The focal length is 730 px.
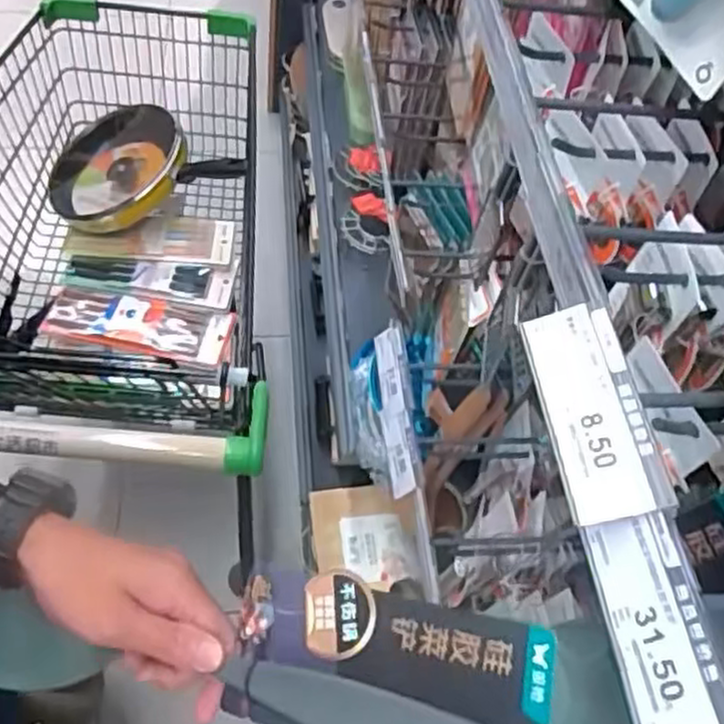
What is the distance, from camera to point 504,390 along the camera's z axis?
89.6cm

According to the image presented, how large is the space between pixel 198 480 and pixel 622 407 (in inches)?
43.52

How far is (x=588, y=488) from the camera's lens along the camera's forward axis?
0.329 meters

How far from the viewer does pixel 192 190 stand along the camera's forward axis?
1.341 m

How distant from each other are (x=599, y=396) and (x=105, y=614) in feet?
0.913

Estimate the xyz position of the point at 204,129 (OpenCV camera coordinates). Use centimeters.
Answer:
(-31.6, -46.6, 138.7)

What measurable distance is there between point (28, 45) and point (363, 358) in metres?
0.777

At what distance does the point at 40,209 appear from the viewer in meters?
1.281

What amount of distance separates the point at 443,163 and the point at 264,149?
1056 millimetres

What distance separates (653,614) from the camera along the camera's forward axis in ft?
1.023

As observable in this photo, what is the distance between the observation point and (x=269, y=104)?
219.9 centimetres

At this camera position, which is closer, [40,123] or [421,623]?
[421,623]

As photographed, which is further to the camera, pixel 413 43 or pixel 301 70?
pixel 301 70

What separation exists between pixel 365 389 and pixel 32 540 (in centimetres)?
90.4

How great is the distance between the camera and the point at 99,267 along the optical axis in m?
1.260

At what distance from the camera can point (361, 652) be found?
0.393m

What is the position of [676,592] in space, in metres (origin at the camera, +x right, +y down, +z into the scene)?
(0.121, 0.087, 0.305)

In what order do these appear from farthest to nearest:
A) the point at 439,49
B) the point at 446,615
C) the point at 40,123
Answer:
the point at 40,123 > the point at 439,49 > the point at 446,615

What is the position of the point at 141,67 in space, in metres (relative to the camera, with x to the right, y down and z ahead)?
(-0.410, -0.549, 1.272)

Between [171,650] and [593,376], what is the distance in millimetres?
264

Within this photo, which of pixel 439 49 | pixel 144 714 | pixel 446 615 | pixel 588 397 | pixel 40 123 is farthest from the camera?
pixel 144 714

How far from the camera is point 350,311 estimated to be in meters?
1.409

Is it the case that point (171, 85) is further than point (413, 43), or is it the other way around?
point (171, 85)
